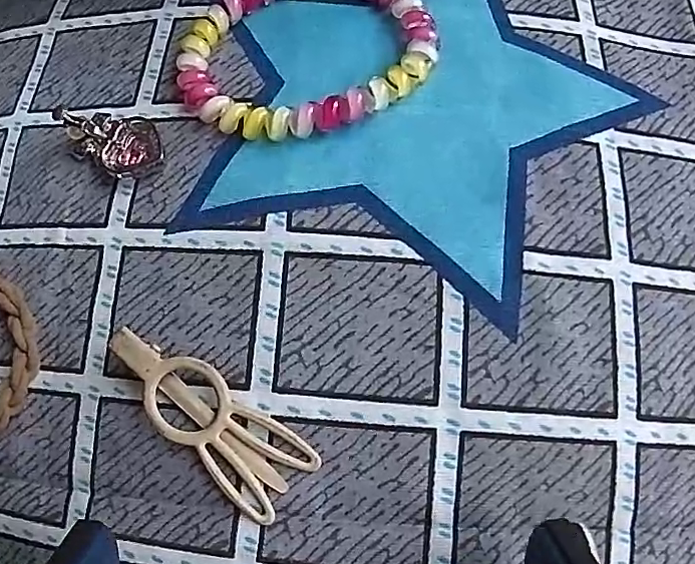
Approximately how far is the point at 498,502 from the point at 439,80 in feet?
0.364

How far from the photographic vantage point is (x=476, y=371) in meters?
0.139

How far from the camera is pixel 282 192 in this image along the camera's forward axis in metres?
0.155

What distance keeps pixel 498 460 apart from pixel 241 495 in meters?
0.059

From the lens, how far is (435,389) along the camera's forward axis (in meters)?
0.137

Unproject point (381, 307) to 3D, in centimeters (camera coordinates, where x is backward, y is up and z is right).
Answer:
(-14.5, -0.6, 0.8)

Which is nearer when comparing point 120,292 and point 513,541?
point 513,541

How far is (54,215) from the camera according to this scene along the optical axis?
157mm

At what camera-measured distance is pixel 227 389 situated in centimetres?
13.6

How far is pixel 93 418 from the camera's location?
0.139 m

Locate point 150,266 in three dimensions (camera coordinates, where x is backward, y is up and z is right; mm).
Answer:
(-151, 5, -50)

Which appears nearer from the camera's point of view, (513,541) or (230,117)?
(513,541)

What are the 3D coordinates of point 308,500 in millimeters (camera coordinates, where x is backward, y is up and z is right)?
(-132, -49, -9)

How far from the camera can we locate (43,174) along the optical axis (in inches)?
6.35

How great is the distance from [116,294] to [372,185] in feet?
0.230

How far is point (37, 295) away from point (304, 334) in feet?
0.241

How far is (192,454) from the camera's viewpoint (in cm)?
13.5

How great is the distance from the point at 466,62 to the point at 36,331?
0.138 m

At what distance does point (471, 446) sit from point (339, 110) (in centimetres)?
8.9

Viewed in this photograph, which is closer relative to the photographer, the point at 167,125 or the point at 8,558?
the point at 8,558

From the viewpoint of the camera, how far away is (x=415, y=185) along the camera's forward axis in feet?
0.506
